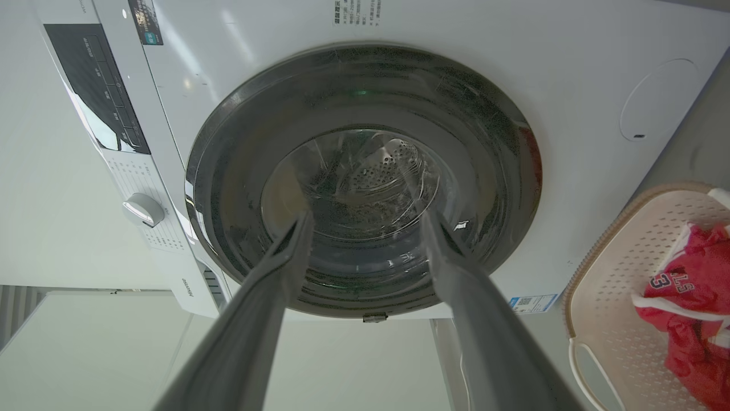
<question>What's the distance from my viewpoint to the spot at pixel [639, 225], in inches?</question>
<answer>I'd estimate 14.3 in.</answer>
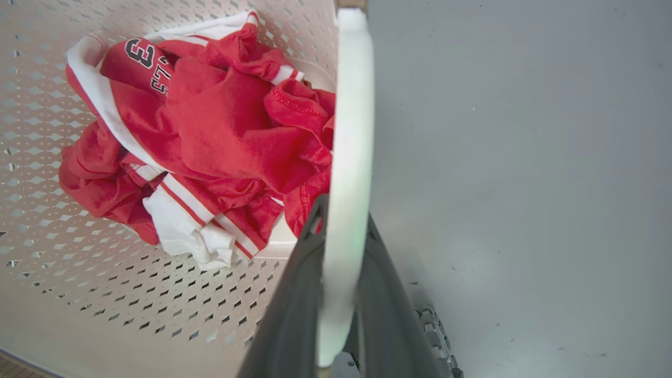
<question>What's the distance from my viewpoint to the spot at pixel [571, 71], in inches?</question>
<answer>I'd estimate 11.9 in.</answer>
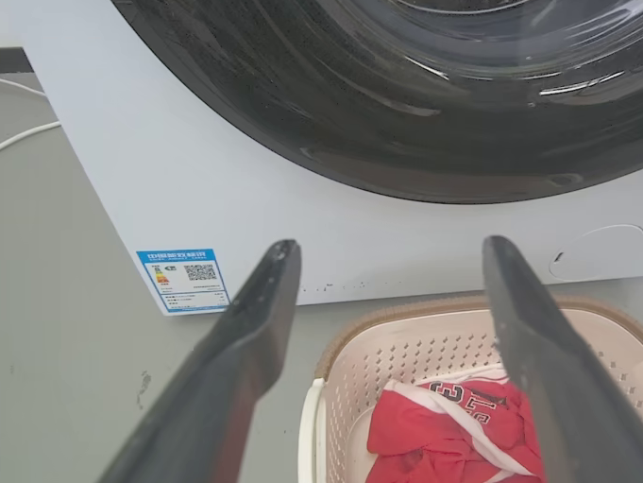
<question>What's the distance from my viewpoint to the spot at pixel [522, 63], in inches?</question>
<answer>I'd estimate 12.4 in.</answer>
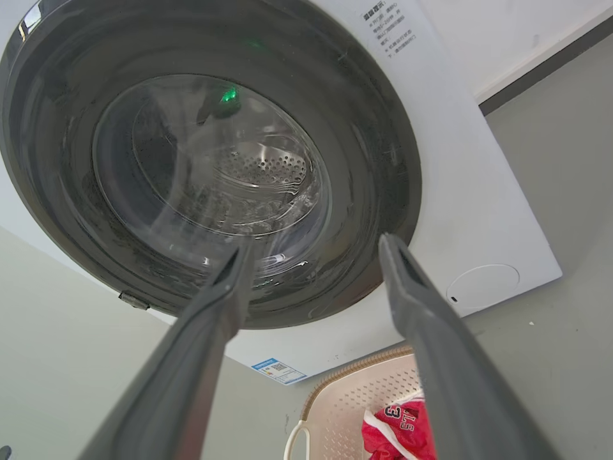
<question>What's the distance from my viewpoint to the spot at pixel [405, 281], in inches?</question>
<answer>I'd estimate 3.6 in.</answer>
